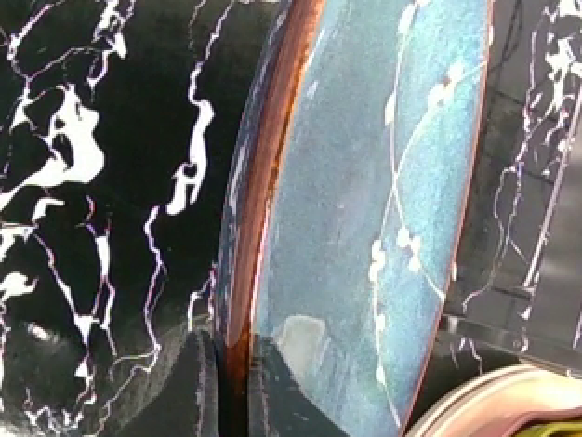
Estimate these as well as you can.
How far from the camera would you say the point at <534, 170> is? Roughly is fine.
Roughly 0.43 m.
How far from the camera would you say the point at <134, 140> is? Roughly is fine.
Roughly 0.31 m.
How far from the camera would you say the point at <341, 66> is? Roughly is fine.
Roughly 0.20 m.
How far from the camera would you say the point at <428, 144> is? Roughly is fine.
Roughly 0.28 m.
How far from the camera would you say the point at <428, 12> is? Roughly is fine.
Roughly 0.25 m.
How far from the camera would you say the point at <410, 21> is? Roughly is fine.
Roughly 0.24 m.
